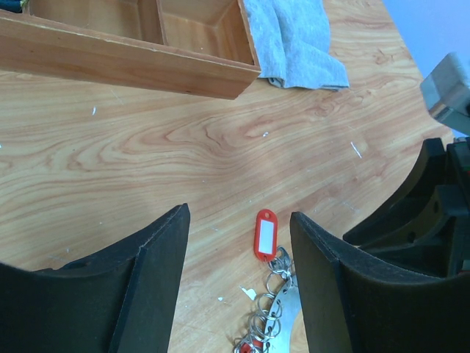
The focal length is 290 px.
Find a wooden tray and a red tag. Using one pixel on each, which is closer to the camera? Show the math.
Wooden tray: at (192, 62), depth ~ 22.6 cm
Red tag: at (266, 220), depth ~ 26.9 cm
Comparison: 22.6 < 26.9
Answer: wooden tray
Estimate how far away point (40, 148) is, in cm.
19.0
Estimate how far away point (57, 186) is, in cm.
18.9
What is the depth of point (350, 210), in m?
0.34
